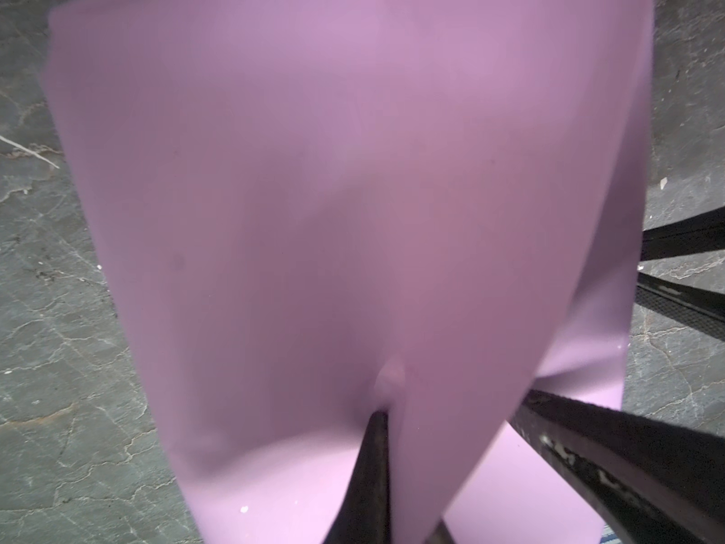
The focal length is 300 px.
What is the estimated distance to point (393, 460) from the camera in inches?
3.05

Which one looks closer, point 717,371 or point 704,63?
point 704,63

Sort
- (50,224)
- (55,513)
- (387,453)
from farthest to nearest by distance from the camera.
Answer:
(55,513) > (50,224) > (387,453)

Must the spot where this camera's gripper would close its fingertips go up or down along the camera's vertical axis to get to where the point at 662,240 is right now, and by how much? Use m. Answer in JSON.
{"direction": "up", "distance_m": 0.057}

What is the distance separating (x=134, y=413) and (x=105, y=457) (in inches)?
1.36

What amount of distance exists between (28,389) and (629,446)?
0.247 m

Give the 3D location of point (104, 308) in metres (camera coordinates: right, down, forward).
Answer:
(-0.121, 0.016, 0.157)

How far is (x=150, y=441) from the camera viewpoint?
18.8cm

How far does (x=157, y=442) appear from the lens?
18.9 cm

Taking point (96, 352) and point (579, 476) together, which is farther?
point (96, 352)

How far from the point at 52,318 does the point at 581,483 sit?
21.9 centimetres

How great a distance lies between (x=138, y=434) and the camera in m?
0.185

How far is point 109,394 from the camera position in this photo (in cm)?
17.4

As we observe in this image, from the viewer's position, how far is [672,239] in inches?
3.86

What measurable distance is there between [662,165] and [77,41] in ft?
0.883

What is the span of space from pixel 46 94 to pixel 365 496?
0.170 meters

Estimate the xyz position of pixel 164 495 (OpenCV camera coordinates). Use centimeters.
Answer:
(-11.9, 12.7, 20.4)

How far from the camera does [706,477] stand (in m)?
0.049

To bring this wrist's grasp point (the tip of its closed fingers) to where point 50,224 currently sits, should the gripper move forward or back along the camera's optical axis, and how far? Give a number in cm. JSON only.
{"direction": "forward", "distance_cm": 4.5}

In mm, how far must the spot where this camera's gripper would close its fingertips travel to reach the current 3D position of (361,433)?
45

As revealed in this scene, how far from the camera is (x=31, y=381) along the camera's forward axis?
0.169 meters

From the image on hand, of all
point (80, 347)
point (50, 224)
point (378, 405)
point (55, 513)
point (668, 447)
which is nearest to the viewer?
point (668, 447)

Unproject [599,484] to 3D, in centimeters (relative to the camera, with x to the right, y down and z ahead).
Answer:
(6.3, 5.2, 7.7)

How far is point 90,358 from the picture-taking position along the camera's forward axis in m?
0.166

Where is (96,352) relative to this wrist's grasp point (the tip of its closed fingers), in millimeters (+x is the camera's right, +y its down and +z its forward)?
(-138, -10, 69)

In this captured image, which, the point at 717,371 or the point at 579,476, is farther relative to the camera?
the point at 717,371

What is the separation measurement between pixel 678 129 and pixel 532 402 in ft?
0.553
